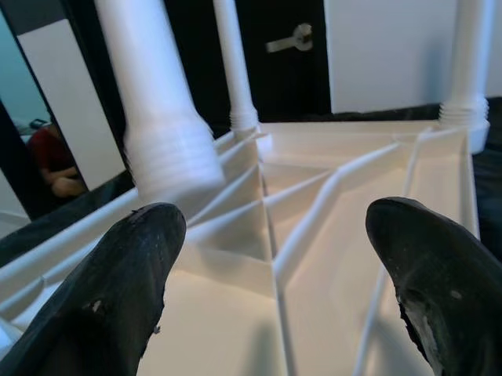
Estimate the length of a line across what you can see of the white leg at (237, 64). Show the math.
True size ≈ 3.7 cm
Endpoints: (224, 66), (245, 63)
Size in the image = √((245 − 224)² + (66 − 63)²) = 21 px
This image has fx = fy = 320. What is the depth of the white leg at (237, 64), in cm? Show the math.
Depth = focal length × true size ÷ size in the image = 320 × 3.7 ÷ 21 = 56.4 cm
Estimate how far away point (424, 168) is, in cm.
33.6
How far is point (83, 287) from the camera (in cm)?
6.0
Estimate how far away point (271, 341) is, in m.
0.180
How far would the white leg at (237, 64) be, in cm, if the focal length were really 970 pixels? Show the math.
Depth = focal length × true size ÷ size in the image = 970 × 3.7 ÷ 21 = 170.9 cm
